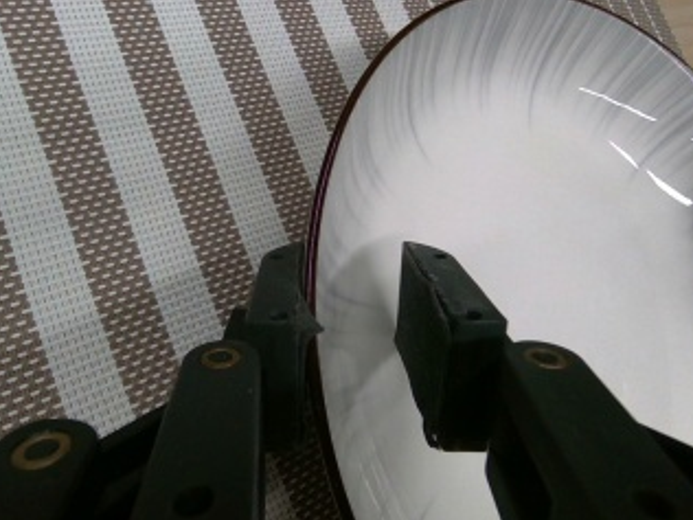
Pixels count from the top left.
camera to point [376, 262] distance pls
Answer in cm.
10.4
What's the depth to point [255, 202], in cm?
11.6
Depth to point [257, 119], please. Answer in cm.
12.1
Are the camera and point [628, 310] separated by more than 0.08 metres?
Yes
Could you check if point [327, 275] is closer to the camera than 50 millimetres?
No
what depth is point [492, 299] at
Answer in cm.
12.7
